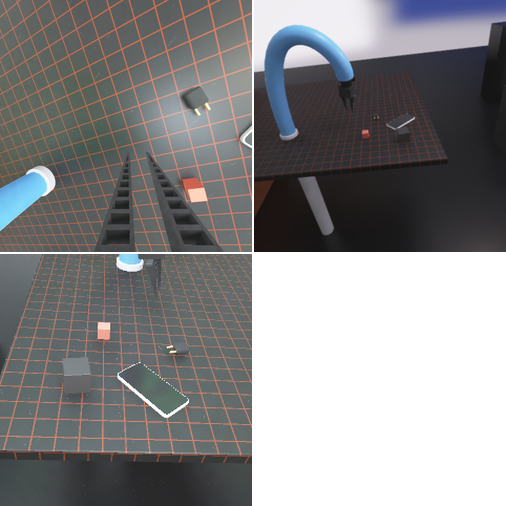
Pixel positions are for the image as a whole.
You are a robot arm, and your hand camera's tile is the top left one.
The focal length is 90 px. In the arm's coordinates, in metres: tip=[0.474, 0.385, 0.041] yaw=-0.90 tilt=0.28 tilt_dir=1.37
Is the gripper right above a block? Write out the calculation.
Block: at (194, 190)
Where the gripper would land: (140, 138)
Gap right in the image ≈ 0.110 m
Gap up in the image ≈ -0.091 m
Image right, in the arm's axes = (cos(yaw), sin(yaw)) = (cos(-0.90), sin(-0.90)) = (0.622, -0.783)
Image up, in the arm's axes = (-sin(yaw), cos(yaw)) = (0.783, 0.622)
Move = gap right × image right + gap up × image up = 0.110 × (0.622, -0.783) + (-0.091) × (0.783, 0.622) = (-0.003, -0.143) m
Target = tip + move = (0.474, 0.385) + (-0.003, -0.143) = (0.471, 0.242) m
Distance to move = √((-0.003)² + (-0.143)²) = 0.143 m
Lined up (within 0.02 m)? 0.143 ≥ 0.02, so no
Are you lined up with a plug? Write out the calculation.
Plug: at (197, 99)
Where the gripper would land: (140, 138)
Gap right in the image ≈ 0.103 m
Gap up in the image ≈ 0.084 m
Image right, in the arm's axes = (cos(yaw), sin(yaw)) = (cos(-0.90), sin(-0.90)) = (0.622, -0.783)
Image up, in the arm's axes = (-sin(yaw), cos(yaw)) = (0.783, 0.622)
Move = gap right × image right + gap up × image up = 0.103 × (0.622, -0.783) + 0.084 × (0.783, 0.622) = (0.130, -0.028) m
Target = tip + move = (0.474, 0.385) + (0.130, -0.028) = (0.604, 0.357) m
Distance to move = √(0.130² + (-0.028)²) = 0.133 m
Lined up (within 0.02 m)? 0.133 ≥ 0.02, so no
